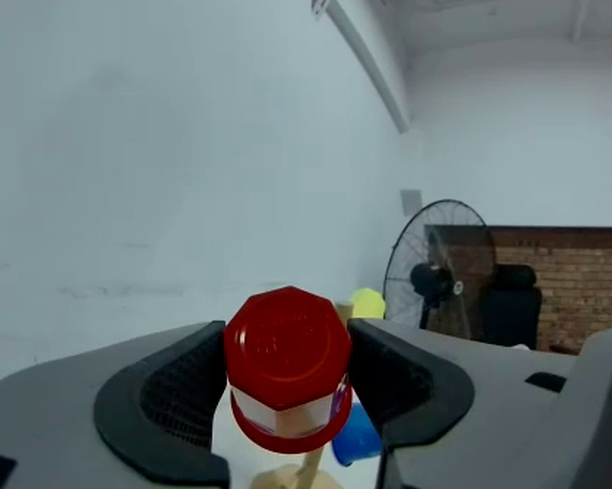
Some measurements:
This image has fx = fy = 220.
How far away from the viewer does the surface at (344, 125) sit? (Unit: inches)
31.4 in
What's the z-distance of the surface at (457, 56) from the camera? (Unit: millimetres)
1411 mm
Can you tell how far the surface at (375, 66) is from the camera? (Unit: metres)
0.947 m
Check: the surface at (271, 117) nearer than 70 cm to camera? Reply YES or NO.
YES
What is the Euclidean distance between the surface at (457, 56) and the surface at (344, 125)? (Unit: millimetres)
1871 mm
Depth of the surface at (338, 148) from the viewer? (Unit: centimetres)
76.5 cm
